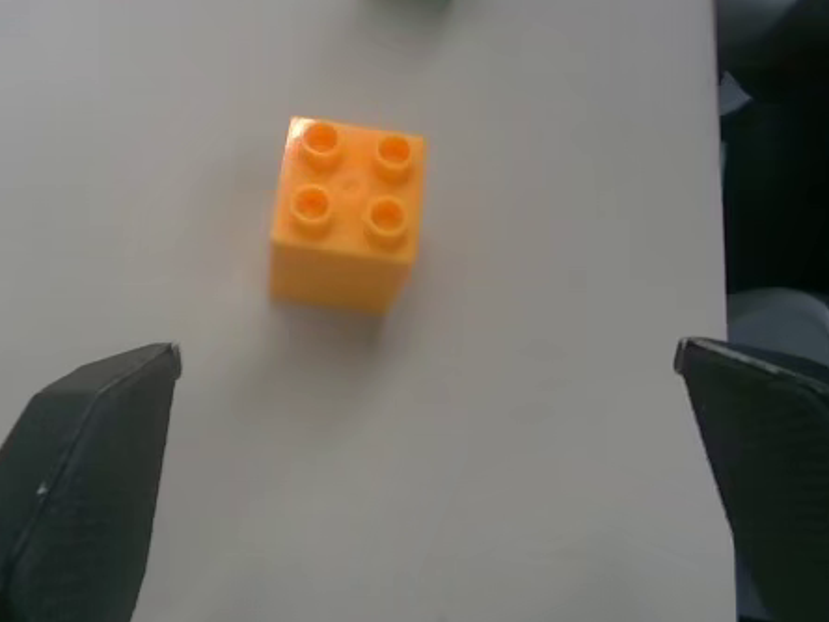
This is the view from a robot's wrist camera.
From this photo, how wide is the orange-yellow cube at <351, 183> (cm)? 3.1
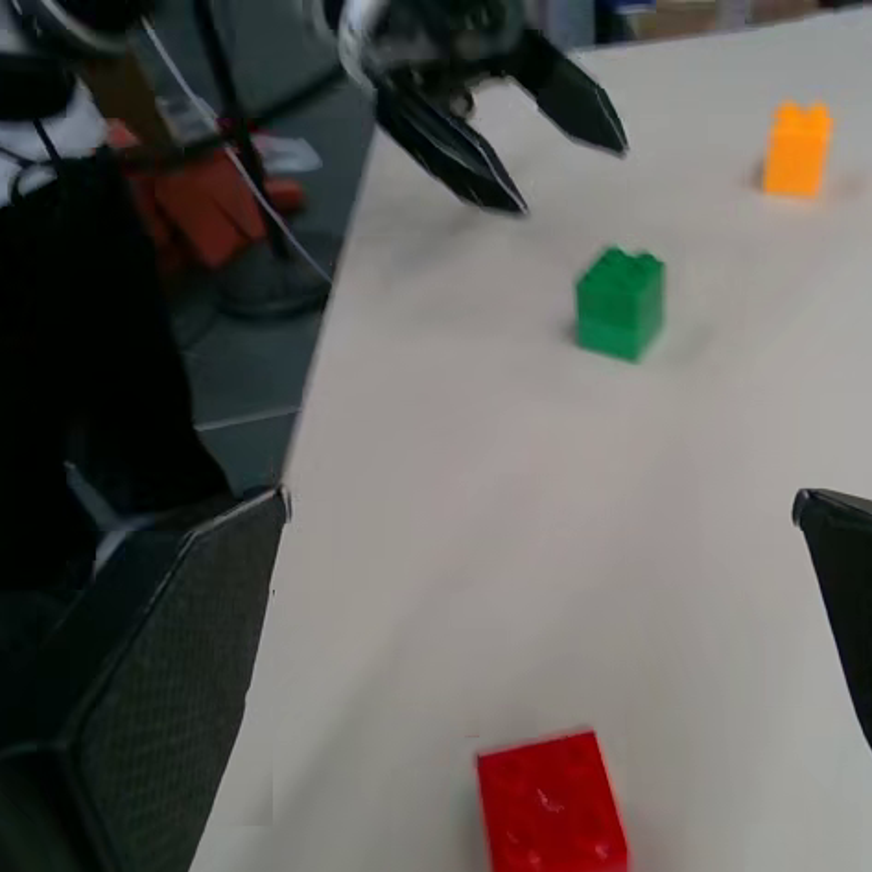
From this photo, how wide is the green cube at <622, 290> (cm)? 4.0
